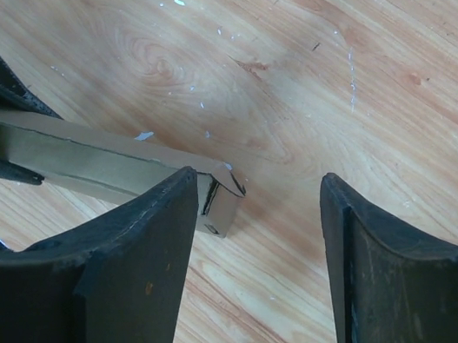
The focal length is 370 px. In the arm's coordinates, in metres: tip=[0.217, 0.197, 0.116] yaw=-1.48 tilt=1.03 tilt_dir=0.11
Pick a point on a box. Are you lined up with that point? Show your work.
Box: at (101, 164)
Where the gripper would land, going straight down: (271, 182)
Error right in the image: about -0.075 m
Error up in the image: about 0.007 m
Image right, in the arm's axes = (cos(yaw), sin(yaw)) = (cos(-1.48), sin(-1.48)) = (0.091, -0.996)
Image up, in the arm's axes = (-sin(yaw), cos(yaw)) = (0.996, 0.091)
Move = error right * image right + error up * image up = -0.075 * (0.091, -0.996) + 0.007 * (0.996, 0.091) = (0.000, 0.075) m
Goal = tip + move = (0.217, 0.197) + (0.000, 0.075) = (0.217, 0.272) m
Length of the move = sqrt(0.000^2 + 0.075^2) = 0.075 m
Lined up (within 0.02 m)? 0.075 >= 0.02, so no
